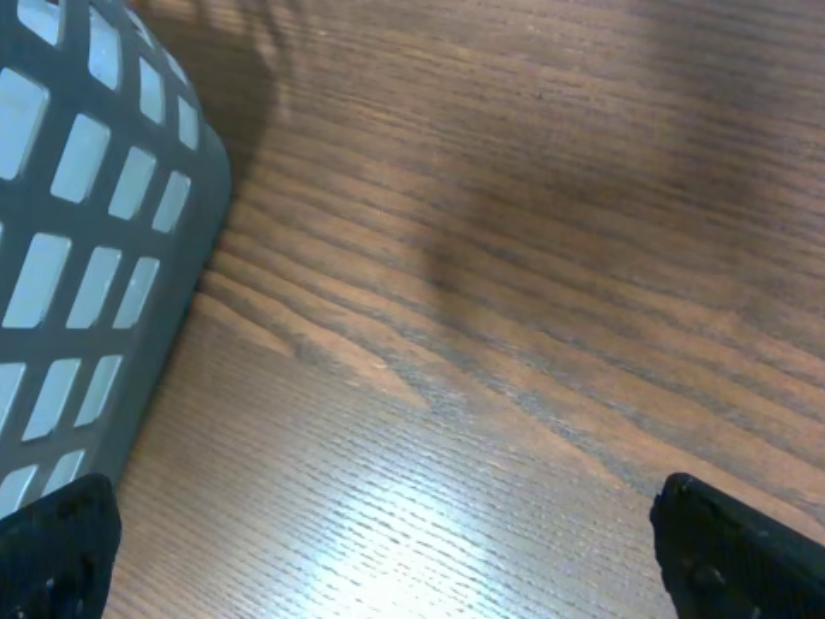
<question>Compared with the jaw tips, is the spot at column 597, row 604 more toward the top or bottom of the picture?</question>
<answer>Bottom.</answer>
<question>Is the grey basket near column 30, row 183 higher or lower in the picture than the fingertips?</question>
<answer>Higher.</answer>
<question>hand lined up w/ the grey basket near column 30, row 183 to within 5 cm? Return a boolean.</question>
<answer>False</answer>
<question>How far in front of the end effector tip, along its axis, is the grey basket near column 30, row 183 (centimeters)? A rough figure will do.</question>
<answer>6 cm.</answer>
